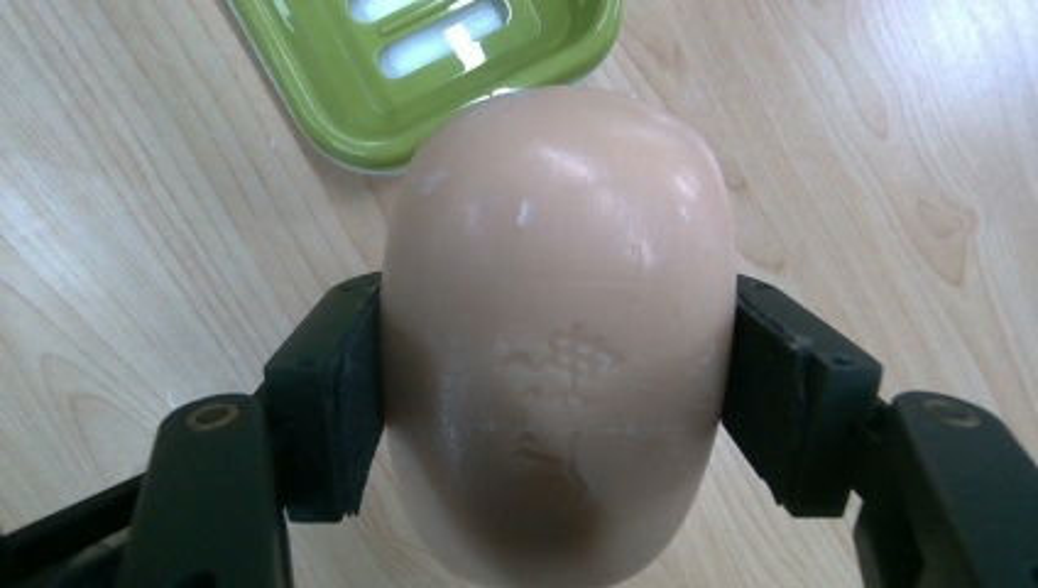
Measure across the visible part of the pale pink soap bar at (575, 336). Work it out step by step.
Physical span ≈ 5.5 cm
Endpoints: (383, 336), (730, 336)
Apparent span = 730 − 383 = 347 px
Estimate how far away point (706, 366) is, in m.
0.08
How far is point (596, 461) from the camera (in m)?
0.08
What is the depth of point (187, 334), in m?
0.17
